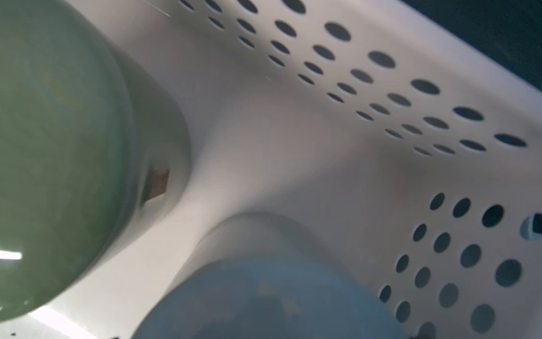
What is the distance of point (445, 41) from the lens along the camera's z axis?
0.250ft

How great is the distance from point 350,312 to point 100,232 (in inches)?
2.48

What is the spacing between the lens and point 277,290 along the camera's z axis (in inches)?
3.02

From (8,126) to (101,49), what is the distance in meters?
0.024

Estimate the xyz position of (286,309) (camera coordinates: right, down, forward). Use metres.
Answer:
(0.004, 0.032, 0.075)

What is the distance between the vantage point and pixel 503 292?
0.307 ft

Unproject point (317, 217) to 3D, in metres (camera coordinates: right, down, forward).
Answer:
(0.023, 0.023, 0.159)

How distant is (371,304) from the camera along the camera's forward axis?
8.1 cm

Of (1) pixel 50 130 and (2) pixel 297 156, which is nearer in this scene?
(1) pixel 50 130

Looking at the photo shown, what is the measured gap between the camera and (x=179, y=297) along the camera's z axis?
0.076m

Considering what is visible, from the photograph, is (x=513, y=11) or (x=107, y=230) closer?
(x=107, y=230)

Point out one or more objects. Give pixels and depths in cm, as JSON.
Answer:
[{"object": "perforated walls", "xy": [292, 137], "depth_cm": 15.7}]

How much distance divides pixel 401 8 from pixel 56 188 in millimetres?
85

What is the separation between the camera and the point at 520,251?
0.310 ft

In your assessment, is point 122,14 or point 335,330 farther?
point 122,14

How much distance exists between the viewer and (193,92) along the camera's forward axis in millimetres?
153

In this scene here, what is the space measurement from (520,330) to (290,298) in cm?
6.2

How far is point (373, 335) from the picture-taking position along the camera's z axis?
78 millimetres
